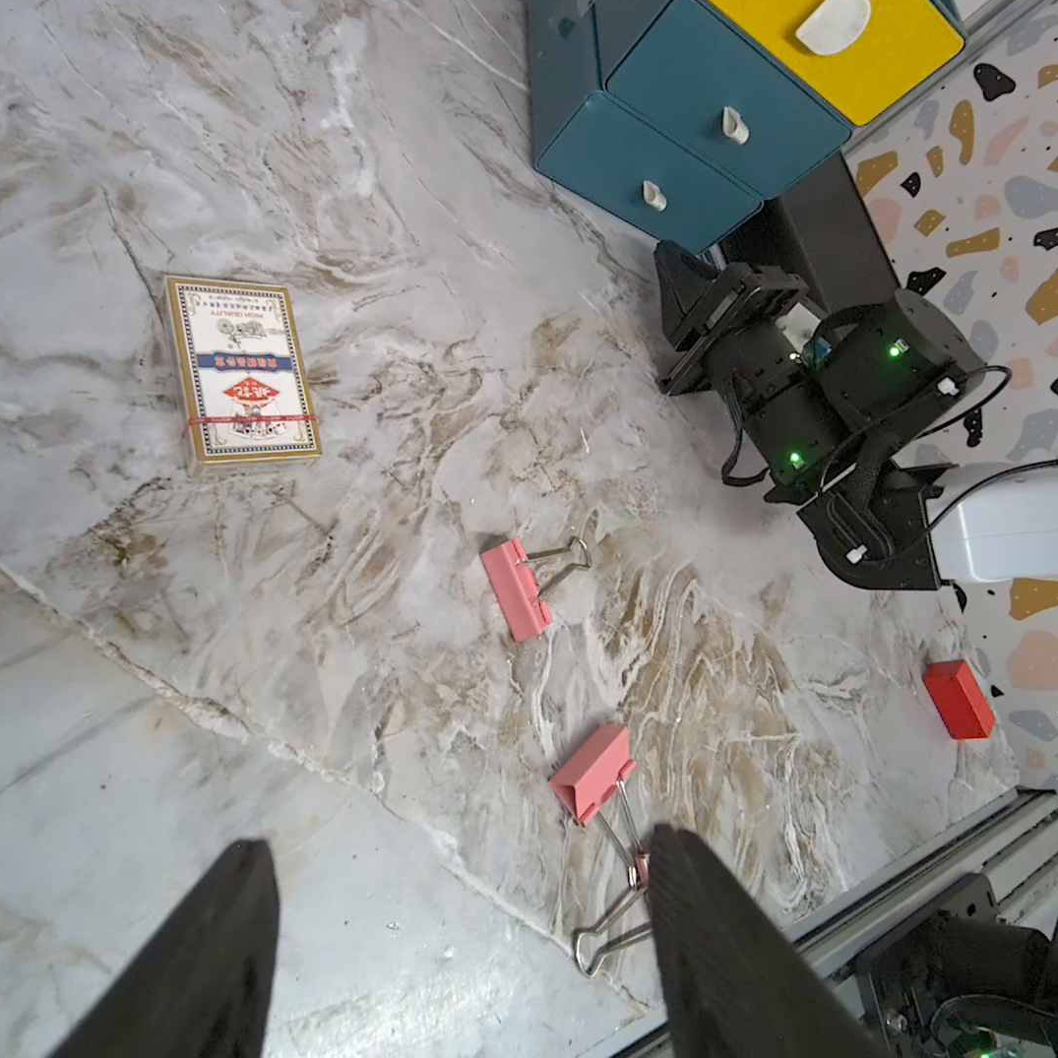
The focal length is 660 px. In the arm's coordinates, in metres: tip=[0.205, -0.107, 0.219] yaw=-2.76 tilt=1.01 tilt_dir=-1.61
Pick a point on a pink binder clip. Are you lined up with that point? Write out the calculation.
Pink binder clip: at (507, 563)
Spot straight below the gripper: (170, 828)
Gap right in the picture ≈ 0.150 m
Gap up in the picture ≈ 0.121 m
Picture right, in the arm's axes = (cos(yaw), sin(yaw)) = (cos(-2.76), sin(-2.76)) = (-0.928, -0.372)
Picture up, in the arm's axes = (-sin(yaw), cos(yaw)) = (0.372, -0.928)
Move = gap right × picture right + gap up × picture up = 0.150 × (-0.928, -0.372) + 0.121 × (0.372, -0.928) = (-0.094, -0.168) m
Goal = tip + move = (0.205, -0.107) + (-0.094, -0.168) = (0.111, -0.275) m
Length of the move = √((-0.094)² + (-0.168)²) = 0.193 m
Lined up (within 0.02 m)? 0.193 ≥ 0.02, so no
